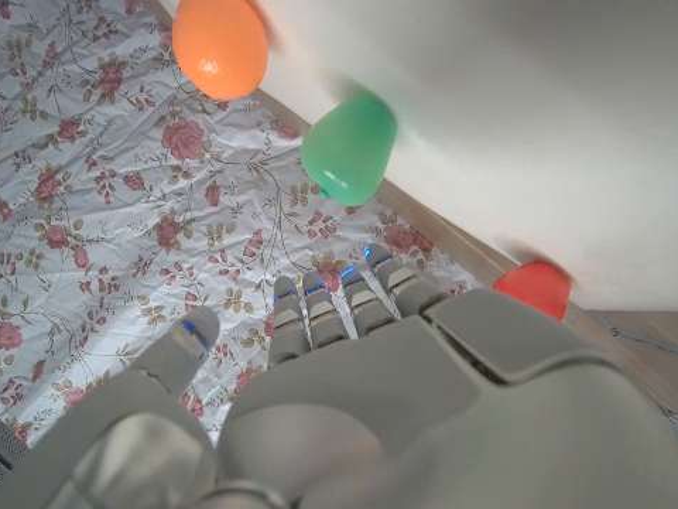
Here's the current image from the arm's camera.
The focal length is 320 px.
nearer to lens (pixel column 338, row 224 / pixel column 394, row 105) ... Pixel column 394, row 105
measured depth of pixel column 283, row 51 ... 28.4 cm
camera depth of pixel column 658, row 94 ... 10.9 cm
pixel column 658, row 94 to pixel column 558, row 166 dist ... 6.2 cm
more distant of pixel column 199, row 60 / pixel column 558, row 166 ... Pixel column 199, row 60
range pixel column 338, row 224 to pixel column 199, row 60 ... 37.7 cm
